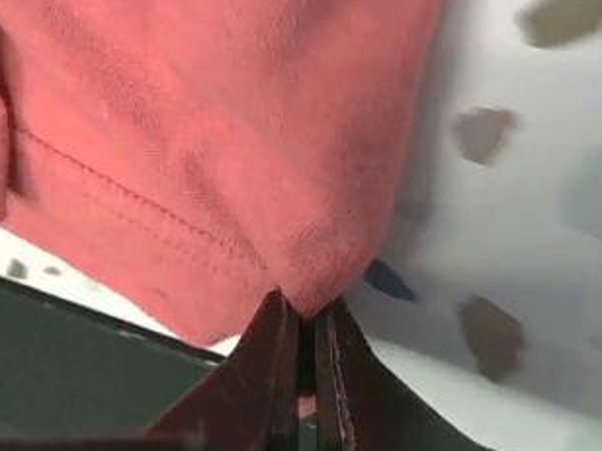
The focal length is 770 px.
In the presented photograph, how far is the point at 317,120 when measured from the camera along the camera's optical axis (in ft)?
0.376

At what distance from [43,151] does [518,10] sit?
10.2cm

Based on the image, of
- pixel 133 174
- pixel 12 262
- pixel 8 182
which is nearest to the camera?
pixel 133 174

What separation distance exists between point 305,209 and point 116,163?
47 millimetres

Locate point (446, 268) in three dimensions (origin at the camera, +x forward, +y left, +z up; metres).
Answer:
(0.133, -0.025, -0.007)

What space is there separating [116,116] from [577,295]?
0.086 metres

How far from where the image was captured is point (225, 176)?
134 millimetres

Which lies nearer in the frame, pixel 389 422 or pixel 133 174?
pixel 389 422

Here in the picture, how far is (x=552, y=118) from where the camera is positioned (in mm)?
107

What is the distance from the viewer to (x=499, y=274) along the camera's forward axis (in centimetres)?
12.8

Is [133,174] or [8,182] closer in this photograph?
[133,174]

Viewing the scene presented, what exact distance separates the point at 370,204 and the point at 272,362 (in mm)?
31

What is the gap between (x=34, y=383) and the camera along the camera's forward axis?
23.1 cm

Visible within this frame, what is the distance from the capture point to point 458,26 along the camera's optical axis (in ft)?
0.348

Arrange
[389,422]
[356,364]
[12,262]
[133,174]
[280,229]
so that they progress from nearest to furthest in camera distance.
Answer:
[389,422] → [356,364] → [280,229] → [133,174] → [12,262]

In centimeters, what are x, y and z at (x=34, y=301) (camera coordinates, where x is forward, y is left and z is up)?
(20.7, 7.1, -2.0)

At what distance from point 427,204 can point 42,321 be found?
126 mm

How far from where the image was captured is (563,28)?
3.91 inches

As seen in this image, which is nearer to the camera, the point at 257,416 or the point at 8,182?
the point at 257,416

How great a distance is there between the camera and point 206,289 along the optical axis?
157 millimetres

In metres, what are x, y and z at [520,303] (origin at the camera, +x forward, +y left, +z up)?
(0.129, -0.037, -0.013)

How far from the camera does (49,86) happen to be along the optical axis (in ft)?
0.492

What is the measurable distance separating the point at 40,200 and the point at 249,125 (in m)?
0.068
